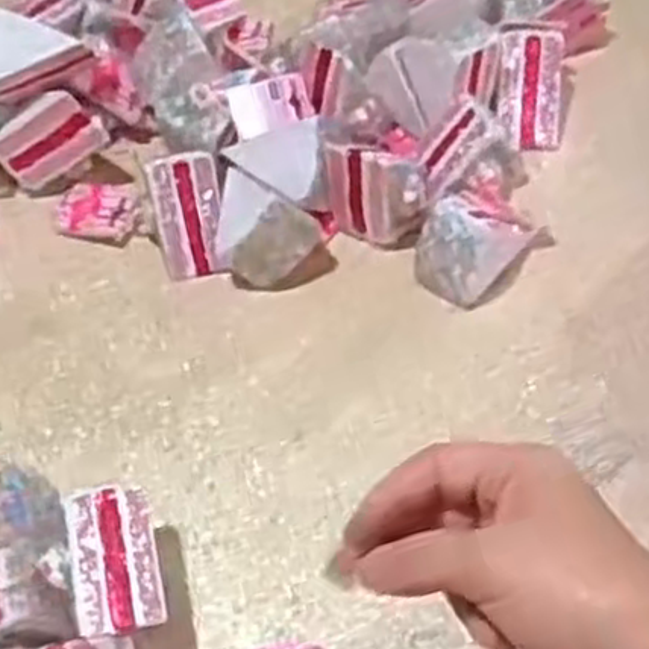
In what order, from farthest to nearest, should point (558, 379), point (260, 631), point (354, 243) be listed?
point (354, 243) → point (558, 379) → point (260, 631)

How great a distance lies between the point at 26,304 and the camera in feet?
2.63

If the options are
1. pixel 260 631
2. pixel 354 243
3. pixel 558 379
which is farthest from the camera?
pixel 354 243

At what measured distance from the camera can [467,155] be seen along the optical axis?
0.80 meters

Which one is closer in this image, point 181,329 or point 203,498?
point 203,498

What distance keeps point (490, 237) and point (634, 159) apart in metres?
0.18

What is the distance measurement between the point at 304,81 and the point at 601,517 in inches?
21.43

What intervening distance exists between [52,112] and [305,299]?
0.777ft

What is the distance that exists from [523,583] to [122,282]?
525 mm

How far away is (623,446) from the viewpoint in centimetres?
70.0

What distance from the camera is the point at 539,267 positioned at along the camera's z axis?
78.6cm

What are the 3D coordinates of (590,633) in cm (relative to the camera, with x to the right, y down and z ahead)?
(8.3, 9.6, 33.1)

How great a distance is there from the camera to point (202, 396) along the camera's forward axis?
74.6 cm

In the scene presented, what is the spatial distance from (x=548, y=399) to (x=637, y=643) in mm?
400

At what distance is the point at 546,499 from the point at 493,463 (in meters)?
0.03

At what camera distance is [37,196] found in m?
0.86

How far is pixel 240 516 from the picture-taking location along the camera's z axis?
69.5 centimetres

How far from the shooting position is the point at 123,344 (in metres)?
0.78

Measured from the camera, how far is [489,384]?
2.405 ft

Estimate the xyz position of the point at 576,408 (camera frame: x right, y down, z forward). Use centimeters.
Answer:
(16.8, 5.6, 71.4)

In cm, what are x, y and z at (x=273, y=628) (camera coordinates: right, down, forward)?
(-3.1, 18.5, 64.9)

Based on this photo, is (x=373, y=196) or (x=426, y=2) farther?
(x=426, y=2)
